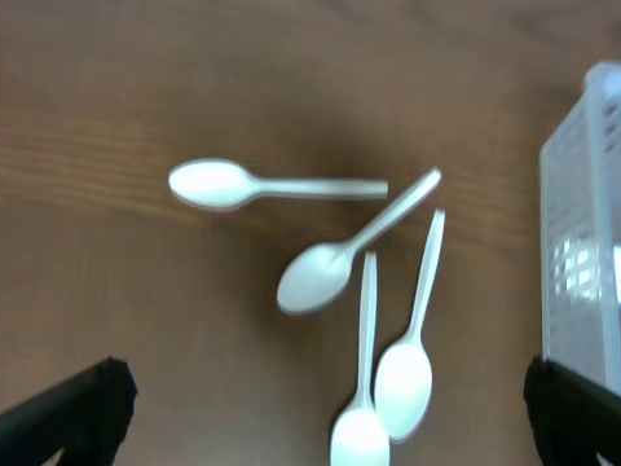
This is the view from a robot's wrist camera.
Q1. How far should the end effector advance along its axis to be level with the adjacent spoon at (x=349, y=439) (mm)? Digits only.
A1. 114

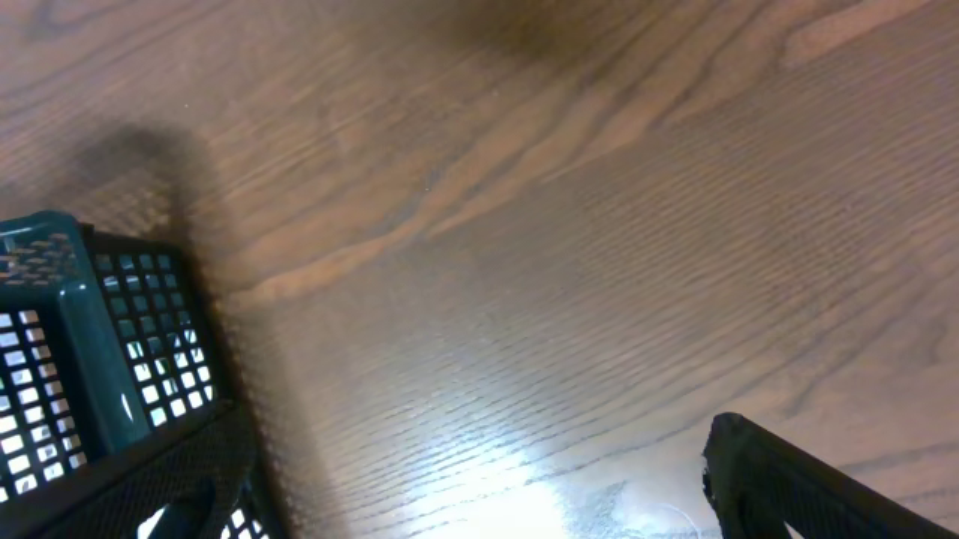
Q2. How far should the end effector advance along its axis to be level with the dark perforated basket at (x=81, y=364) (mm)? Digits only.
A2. 190

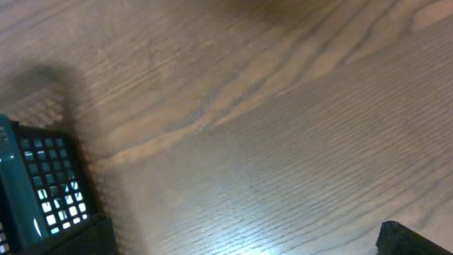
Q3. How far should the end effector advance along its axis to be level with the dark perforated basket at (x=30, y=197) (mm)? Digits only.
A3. 122

